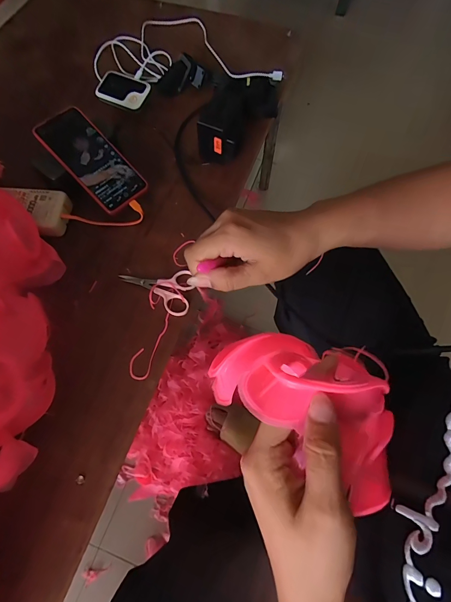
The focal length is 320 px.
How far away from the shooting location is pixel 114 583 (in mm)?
706

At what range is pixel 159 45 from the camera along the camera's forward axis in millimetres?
626

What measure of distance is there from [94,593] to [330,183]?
1.32m

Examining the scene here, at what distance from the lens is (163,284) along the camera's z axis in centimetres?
45.0

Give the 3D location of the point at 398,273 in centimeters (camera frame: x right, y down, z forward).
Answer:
(28.9, -4.5, 53.9)

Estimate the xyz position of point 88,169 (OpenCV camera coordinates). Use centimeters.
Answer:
(-20.0, -19.3, 47.1)

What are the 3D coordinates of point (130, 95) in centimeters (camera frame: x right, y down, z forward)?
(-16.6, -36.0, 56.3)

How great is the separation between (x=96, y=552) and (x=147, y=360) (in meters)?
0.61

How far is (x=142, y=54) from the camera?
0.63 meters

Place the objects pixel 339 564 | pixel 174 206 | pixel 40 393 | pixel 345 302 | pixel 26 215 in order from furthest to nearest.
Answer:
pixel 345 302
pixel 174 206
pixel 26 215
pixel 40 393
pixel 339 564

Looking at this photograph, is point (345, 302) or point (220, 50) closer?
point (345, 302)

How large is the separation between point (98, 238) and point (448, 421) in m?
0.47

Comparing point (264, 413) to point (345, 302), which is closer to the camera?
point (264, 413)

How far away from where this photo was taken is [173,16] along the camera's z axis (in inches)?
26.56

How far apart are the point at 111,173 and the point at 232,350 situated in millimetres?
354

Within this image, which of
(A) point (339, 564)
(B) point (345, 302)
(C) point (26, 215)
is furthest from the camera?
(B) point (345, 302)

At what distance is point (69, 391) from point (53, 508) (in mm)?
125

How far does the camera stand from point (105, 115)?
55.5 centimetres

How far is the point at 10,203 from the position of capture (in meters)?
0.42

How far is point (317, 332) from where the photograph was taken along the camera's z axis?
58.6 cm

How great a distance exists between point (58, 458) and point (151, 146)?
47.4 cm

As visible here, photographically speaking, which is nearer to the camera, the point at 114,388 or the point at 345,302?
the point at 114,388

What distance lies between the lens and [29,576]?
13.33 inches
